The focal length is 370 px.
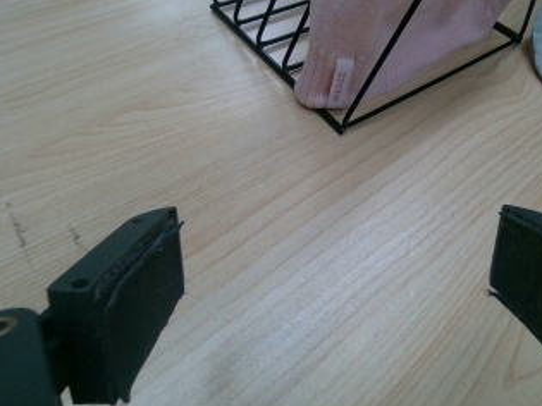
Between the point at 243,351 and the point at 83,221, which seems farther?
the point at 83,221

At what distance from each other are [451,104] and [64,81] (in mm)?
252

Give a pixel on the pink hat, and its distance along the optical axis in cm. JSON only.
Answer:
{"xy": [379, 49], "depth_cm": 19.7}

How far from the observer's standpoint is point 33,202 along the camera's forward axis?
19.5cm

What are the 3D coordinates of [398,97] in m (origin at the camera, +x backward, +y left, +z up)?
(-0.244, -0.085, 0.071)

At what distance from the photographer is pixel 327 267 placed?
176mm

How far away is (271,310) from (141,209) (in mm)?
84

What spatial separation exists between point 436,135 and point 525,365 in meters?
0.135

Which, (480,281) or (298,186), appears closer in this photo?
(480,281)

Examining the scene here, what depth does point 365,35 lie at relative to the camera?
0.612 feet

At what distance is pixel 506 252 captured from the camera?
0.087 metres

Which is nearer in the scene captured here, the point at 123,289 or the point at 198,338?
the point at 123,289

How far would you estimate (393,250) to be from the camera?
182 millimetres

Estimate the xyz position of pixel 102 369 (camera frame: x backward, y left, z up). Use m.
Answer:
(-0.066, 0.029, -0.029)

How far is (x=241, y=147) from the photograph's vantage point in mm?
217

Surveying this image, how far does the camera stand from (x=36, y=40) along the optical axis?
10.55 inches

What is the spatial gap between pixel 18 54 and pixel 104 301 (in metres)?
0.265

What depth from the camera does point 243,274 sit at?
0.572 ft
